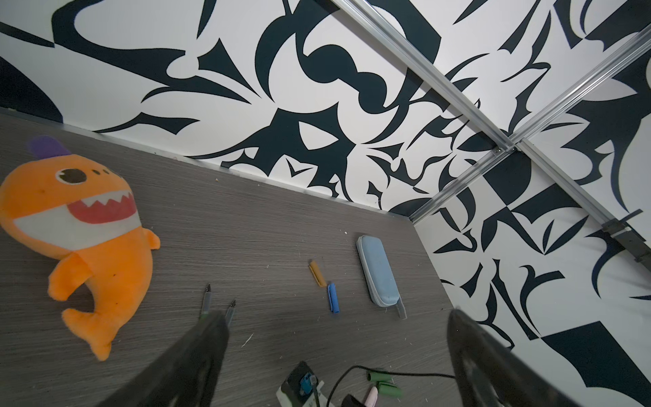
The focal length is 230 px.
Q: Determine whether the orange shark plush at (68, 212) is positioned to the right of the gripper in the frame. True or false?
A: false
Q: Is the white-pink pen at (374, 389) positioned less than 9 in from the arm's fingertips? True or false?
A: false
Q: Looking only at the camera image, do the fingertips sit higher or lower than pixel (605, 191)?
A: lower
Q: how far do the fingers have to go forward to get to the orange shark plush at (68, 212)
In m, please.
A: 0.158 m
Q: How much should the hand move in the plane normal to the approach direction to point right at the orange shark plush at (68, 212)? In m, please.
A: left: 0.292 m / down: 0.042 m
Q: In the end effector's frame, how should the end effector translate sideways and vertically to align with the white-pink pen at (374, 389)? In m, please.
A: right: 0.079 m / down: 0.406 m
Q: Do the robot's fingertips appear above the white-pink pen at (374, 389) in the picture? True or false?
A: true
